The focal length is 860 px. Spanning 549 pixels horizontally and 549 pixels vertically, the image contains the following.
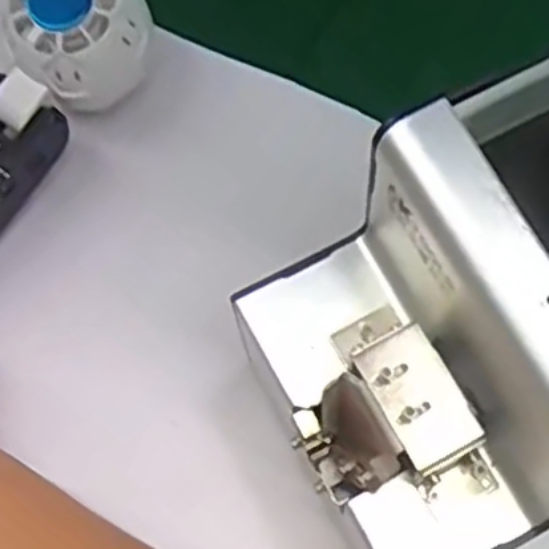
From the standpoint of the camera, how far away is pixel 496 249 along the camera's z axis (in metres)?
0.24

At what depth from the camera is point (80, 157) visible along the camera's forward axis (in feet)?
1.40

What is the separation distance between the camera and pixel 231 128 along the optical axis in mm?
414

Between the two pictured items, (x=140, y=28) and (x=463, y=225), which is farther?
(x=140, y=28)

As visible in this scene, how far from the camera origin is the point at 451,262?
252 mm

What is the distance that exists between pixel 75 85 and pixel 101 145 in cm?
3.1

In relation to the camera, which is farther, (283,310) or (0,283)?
(0,283)

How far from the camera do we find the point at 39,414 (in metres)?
0.39

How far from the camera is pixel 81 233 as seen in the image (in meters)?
0.42

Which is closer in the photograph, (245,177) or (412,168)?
(412,168)

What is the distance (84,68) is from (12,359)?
0.435ft

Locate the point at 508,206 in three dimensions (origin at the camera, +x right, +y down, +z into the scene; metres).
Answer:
(0.067, -0.019, 0.248)

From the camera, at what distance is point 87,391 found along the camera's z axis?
0.39m

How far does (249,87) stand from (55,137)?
9.0 cm

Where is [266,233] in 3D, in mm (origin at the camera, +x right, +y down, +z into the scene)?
(-3, -18, 419)

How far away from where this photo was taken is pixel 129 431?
1.259ft

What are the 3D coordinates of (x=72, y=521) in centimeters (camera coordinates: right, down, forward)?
(-7.6, 9.3, 31.6)

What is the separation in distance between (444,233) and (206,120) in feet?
0.64

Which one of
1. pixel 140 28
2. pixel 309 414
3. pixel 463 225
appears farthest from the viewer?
pixel 140 28

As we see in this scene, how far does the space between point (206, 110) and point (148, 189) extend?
0.147ft

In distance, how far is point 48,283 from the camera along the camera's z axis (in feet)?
1.35

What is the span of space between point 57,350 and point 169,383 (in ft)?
0.18

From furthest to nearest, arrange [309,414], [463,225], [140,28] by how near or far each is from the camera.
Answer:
[140,28] > [309,414] > [463,225]
